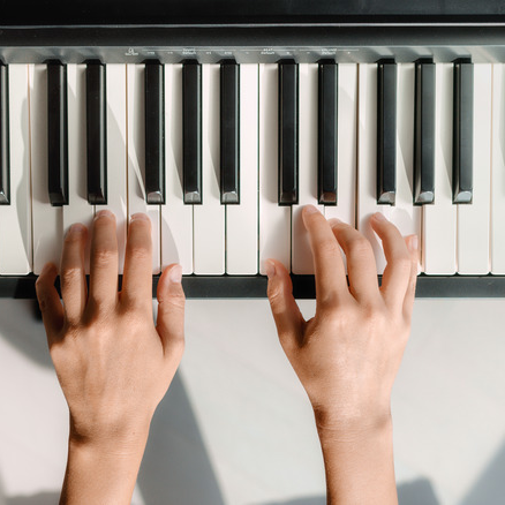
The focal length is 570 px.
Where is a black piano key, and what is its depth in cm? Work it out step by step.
Pixel: (230, 133)
Edges: (228, 204), (230, 60)
Apparent span = √((230 - 228)² + (204 - 60)²) = 144 px
Real span ≈ 9.9 cm
Depth = focal length · real span / apparent span = 570 · 9.9 / 144 = 39.2 cm
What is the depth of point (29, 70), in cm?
39.9
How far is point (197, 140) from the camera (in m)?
0.39
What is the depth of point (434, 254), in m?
0.41
